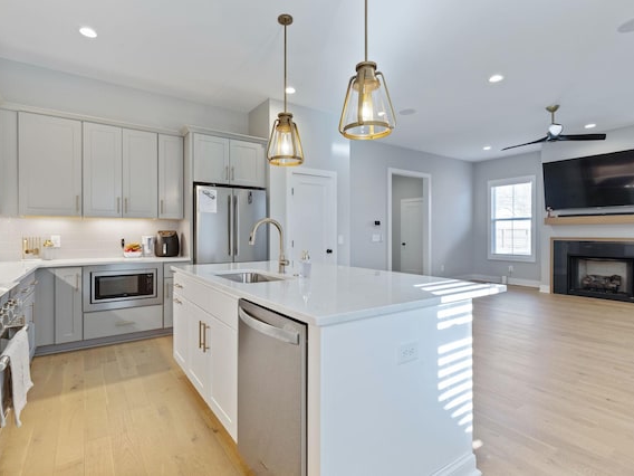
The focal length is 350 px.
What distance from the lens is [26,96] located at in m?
3.72

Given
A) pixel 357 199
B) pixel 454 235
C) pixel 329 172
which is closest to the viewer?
pixel 329 172

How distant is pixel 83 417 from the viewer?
7.56ft

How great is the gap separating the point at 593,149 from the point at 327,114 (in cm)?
476

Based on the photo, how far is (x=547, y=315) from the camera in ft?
15.5

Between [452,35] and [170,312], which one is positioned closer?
[452,35]

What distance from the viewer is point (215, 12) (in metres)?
2.82

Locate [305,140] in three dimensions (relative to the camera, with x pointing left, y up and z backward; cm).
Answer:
(15, 133, -476)

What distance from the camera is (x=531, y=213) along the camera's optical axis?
7.25 metres

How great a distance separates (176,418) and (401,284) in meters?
1.67

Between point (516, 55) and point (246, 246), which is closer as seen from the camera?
point (516, 55)

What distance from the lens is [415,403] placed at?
1451mm

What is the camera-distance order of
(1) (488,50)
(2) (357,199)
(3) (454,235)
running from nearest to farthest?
(1) (488,50) → (2) (357,199) → (3) (454,235)

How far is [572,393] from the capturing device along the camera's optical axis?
244 centimetres

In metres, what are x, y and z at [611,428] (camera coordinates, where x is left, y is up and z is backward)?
(-1.74, -1.13, -2.01)

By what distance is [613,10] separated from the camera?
2.65 meters

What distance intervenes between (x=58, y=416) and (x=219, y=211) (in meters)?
2.43

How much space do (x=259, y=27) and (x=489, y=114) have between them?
3.66 meters

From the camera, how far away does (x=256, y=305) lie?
1.56 metres

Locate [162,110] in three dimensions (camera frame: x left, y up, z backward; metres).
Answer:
(1.92, 1.59, -4.44)

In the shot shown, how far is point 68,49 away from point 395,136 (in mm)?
4711

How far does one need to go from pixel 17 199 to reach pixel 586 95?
21.4 feet

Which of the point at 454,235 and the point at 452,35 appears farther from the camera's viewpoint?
the point at 454,235
